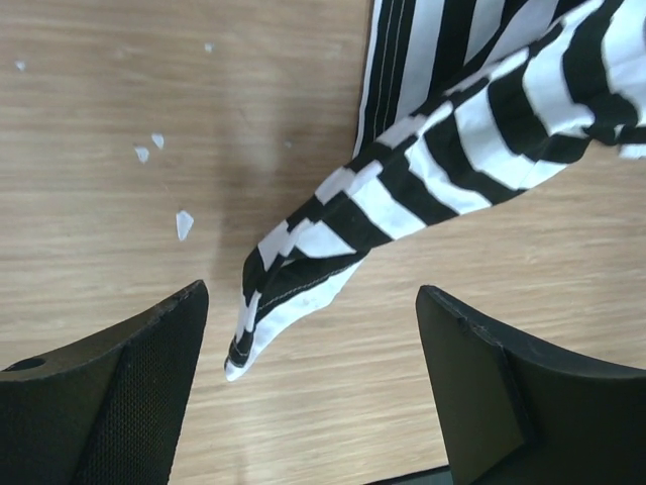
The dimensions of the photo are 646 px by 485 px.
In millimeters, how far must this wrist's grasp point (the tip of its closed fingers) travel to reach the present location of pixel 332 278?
76

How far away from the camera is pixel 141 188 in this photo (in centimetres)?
20.2

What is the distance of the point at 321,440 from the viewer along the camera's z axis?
0.289 metres

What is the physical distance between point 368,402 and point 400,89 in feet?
0.703

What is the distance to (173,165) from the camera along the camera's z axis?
0.665ft

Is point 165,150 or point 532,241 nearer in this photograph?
point 165,150

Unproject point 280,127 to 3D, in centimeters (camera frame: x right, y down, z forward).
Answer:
(-2.3, -6.2, 21.1)

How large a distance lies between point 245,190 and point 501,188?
0.148m

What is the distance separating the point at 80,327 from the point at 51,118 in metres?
0.110

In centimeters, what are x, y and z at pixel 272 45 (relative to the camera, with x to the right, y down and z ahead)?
(-2.6, -10.0, 19.7)

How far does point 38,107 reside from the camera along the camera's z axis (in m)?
0.179

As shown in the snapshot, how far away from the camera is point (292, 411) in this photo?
274mm

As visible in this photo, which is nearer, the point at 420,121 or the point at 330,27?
the point at 420,121

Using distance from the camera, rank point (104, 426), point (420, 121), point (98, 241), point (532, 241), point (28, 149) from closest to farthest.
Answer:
1. point (104, 426)
2. point (420, 121)
3. point (28, 149)
4. point (98, 241)
5. point (532, 241)

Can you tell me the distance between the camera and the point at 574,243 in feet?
0.970

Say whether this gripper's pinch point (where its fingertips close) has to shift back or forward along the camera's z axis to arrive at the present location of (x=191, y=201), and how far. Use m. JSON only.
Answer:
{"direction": "forward", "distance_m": 0.062}

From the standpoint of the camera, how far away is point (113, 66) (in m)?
0.182

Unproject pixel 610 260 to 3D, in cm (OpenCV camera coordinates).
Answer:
(22.8, 1.2, 31.2)

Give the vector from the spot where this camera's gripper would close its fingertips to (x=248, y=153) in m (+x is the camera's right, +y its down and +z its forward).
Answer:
(-0.037, -0.067, 0.062)

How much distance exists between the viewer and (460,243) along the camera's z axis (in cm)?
26.7

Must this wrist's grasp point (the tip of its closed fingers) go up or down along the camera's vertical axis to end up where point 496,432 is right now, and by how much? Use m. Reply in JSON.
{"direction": "down", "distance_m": 0.023}

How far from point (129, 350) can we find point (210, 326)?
154mm

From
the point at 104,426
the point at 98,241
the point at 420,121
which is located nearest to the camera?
the point at 104,426

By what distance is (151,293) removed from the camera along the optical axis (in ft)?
0.725

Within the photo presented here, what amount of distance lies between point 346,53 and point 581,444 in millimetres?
200

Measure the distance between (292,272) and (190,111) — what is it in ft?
0.311

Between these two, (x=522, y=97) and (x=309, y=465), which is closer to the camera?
(x=522, y=97)
